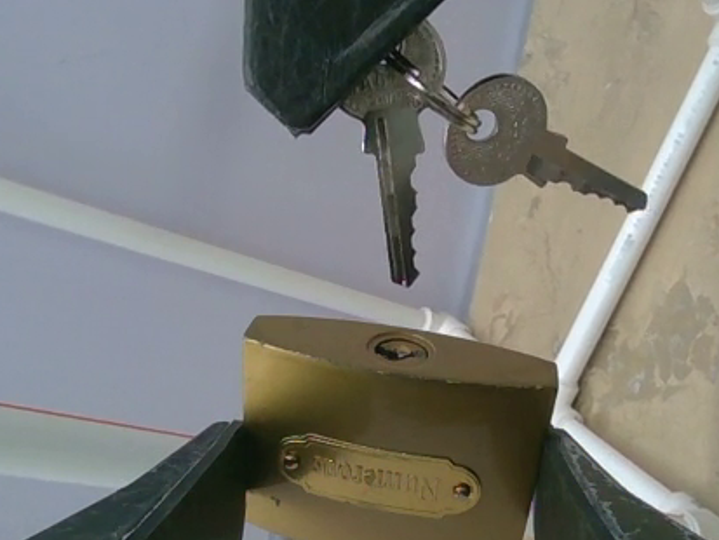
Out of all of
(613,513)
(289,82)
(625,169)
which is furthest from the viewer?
(625,169)

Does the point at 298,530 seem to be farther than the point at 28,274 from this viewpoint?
No

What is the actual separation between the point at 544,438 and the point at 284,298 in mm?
609

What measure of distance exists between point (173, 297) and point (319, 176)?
0.185 m

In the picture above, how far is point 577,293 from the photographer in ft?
2.214

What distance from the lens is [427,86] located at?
0.397 feet

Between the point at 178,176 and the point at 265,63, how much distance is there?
0.591 m

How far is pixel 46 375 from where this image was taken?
63.2cm

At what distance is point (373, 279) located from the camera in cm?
78.1

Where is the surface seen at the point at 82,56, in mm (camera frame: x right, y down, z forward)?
(-225, -174, 648)

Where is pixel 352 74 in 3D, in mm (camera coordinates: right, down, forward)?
(-1, -29, 113)

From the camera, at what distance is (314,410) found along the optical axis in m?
0.132

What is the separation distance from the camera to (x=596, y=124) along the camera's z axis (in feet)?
2.344

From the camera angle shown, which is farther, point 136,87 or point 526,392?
point 136,87

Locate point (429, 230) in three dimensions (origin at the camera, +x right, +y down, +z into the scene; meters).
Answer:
(0.078, -0.042, 0.819)

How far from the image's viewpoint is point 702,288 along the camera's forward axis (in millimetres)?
558

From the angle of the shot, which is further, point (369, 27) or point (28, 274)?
point (28, 274)

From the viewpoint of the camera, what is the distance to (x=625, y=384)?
59.8 centimetres

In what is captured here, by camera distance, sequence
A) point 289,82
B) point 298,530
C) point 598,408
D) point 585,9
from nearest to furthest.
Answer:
point 289,82 < point 298,530 < point 598,408 < point 585,9

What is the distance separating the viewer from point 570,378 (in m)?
0.625

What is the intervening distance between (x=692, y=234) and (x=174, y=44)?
1.542 ft

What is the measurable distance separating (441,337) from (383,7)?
0.191 ft

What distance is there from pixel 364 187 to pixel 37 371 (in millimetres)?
349
